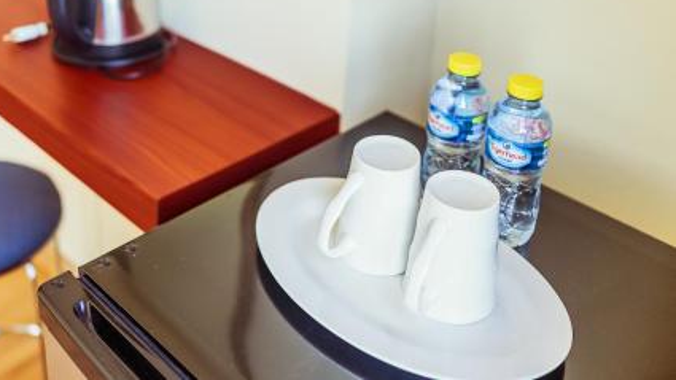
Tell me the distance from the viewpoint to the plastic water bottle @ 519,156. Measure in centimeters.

That's 124.2 centimeters.

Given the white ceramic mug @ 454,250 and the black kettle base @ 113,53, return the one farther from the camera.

The black kettle base lies farther out.

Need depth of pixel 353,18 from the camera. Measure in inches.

Pixel 353,18 sits about 57.2 inches away.

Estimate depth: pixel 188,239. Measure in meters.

It's about 1.272 meters away.

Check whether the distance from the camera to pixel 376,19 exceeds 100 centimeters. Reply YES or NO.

YES

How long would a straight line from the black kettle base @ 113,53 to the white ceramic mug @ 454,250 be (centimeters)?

Around 62.5 centimeters, point to point.

